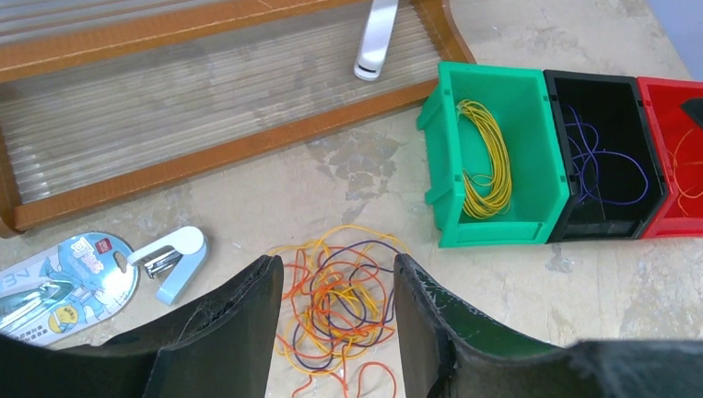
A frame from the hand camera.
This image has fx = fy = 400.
- I'd like the distance from the camera to the point at (x=533, y=280).
- The camera is 0.435 m from the point at (x=533, y=280).
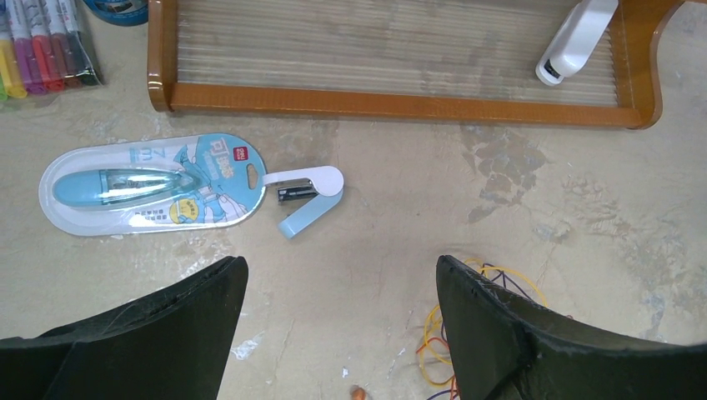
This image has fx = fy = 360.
- I'd like the distance from the camera to the point at (x=36, y=68).
- The camera is 0.271 m from the point at (x=36, y=68).
